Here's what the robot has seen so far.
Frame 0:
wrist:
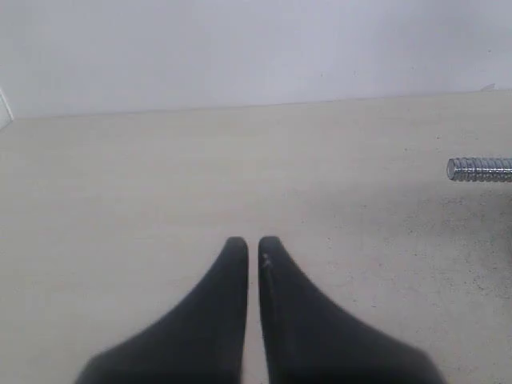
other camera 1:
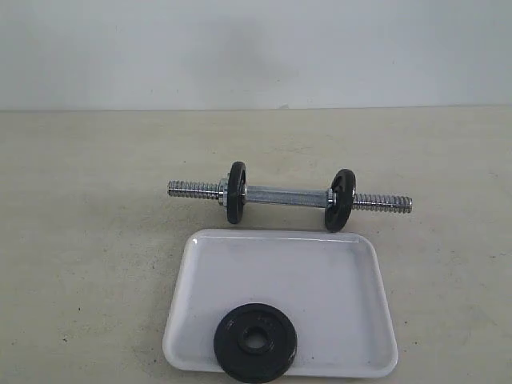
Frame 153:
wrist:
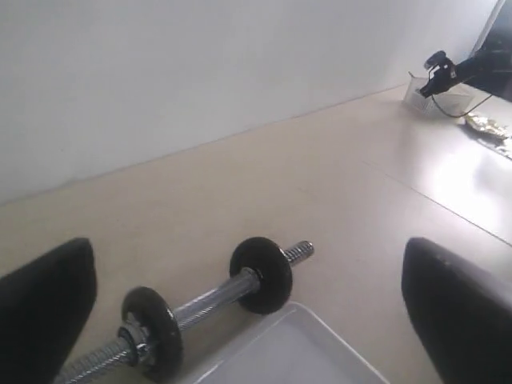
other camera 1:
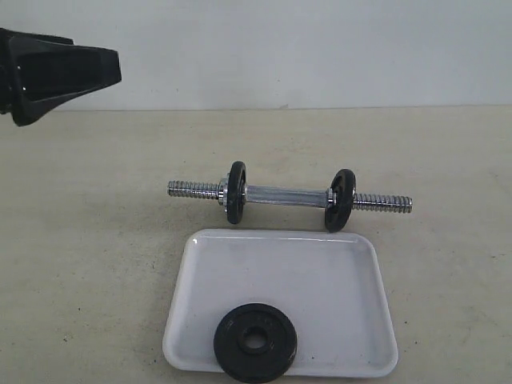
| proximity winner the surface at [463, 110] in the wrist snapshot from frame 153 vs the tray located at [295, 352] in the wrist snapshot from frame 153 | the tray located at [295, 352] in the wrist snapshot from frame 153 |
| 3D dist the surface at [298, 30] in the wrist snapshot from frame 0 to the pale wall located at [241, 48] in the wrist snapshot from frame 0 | 0.090m |
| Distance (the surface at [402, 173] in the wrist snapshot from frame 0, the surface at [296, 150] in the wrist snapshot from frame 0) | 0.138m |
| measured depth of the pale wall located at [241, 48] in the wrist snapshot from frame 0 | 0.611m |
